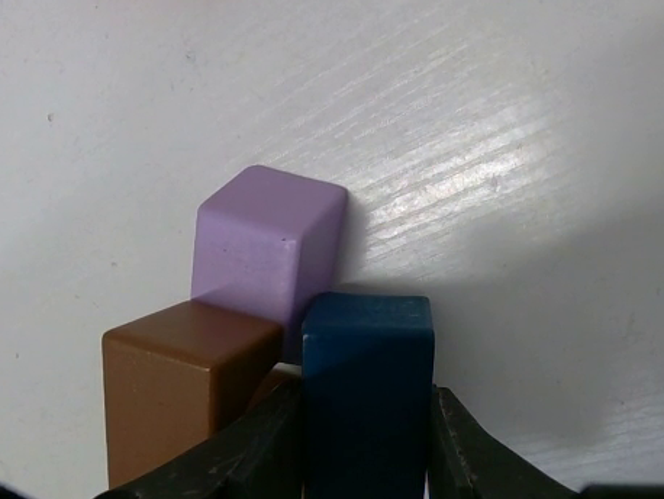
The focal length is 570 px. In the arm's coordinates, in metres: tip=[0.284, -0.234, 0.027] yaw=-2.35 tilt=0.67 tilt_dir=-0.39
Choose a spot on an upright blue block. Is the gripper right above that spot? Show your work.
Upright blue block: at (367, 372)
Where the gripper would land: (365, 396)
Gap right in the picture ≈ 0.006 m
Gap up in the picture ≈ 0.013 m
Picture right, in the arm's axes = (cos(yaw), sin(yaw)) = (cos(-2.35), sin(-2.35)) = (-0.703, -0.711)
Picture up, in the arm's axes = (-sin(yaw), cos(yaw)) = (0.711, -0.703)
Move = gap right × picture right + gap up × picture up = 0.006 × (-0.703, -0.711) + 0.013 × (0.711, -0.703) = (0.005, -0.013) m
New position = tip + move = (0.284, -0.234) + (0.005, -0.013) = (0.289, -0.247) m
Distance to move = √(0.005² + (-0.013)²) = 0.014 m
Lined up (within 0.02 m)? 0.014 < 0.02, so yes
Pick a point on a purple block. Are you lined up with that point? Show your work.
Purple block: at (266, 248)
Where the gripper would land: (365, 396)
Gap right in the picture ≈ -0.022 m
Gap up in the picture ≈ 0.039 m
Picture right, in the arm's axes = (cos(yaw), sin(yaw)) = (cos(-2.35), sin(-2.35)) = (-0.703, -0.711)
Picture up, in the arm's axes = (-sin(yaw), cos(yaw)) = (0.711, -0.703)
Move = gap right × picture right + gap up × picture up = -0.022 × (-0.703, -0.711) + 0.039 × (0.711, -0.703) = (0.043, -0.012) m
New position = tip + move = (0.284, -0.234) + (0.043, -0.012) = (0.327, -0.246) m
Distance to move = √(0.043² + (-0.012)²) = 0.045 m
Lined up (within 0.02 m)? 0.045 ≥ 0.02, so no
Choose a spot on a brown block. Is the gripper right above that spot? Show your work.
Brown block: at (179, 393)
Where the gripper would land: (365, 396)
Gap right in the picture ≈ -0.029 m
Gap up in the picture ≈ 0.011 m
Picture right, in the arm's axes = (cos(yaw), sin(yaw)) = (cos(-2.35), sin(-2.35)) = (-0.703, -0.711)
Picture up, in the arm's axes = (-sin(yaw), cos(yaw)) = (0.711, -0.703)
Move = gap right × picture right + gap up × picture up = -0.029 × (-0.703, -0.711) + 0.011 × (0.711, -0.703) = (0.028, 0.013) m
New position = tip + move = (0.284, -0.234) + (0.028, 0.013) = (0.312, -0.221) m
Distance to move = √(0.028² + 0.013²) = 0.031 m
Lined up (within 0.02 m)? 0.031 ≥ 0.02, so no
